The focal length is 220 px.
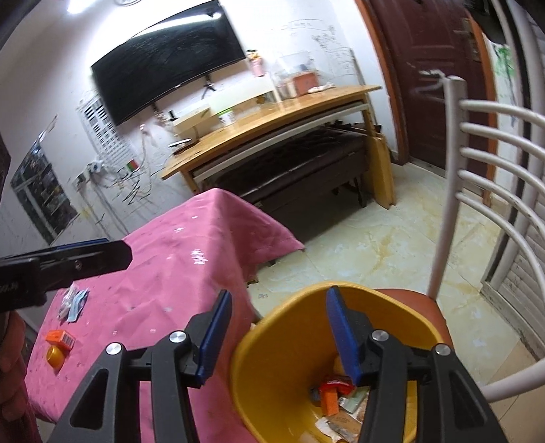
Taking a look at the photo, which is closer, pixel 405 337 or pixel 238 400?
pixel 238 400

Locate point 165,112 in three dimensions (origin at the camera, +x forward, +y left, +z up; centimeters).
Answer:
(126.4, 71.7, 74.6)

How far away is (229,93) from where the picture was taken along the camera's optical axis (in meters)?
1.316

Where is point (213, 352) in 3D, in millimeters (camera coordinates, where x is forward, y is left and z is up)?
(80, 25, -54)

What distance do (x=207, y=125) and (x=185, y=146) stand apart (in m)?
0.276

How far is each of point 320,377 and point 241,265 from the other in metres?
0.272

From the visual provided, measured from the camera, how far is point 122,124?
1185 mm

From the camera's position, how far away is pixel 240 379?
0.690 feet

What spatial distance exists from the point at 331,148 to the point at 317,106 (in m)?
0.256

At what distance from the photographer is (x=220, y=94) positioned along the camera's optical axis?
130.6cm

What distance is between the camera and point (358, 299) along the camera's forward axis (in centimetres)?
25.7

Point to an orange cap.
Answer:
(55, 355)

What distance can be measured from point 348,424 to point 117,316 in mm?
395

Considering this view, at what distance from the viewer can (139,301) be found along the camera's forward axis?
0.699 feet

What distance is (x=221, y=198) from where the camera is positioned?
367 millimetres

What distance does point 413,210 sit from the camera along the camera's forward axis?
1.185 meters

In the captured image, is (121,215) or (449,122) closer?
(449,122)

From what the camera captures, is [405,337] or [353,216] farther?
[353,216]
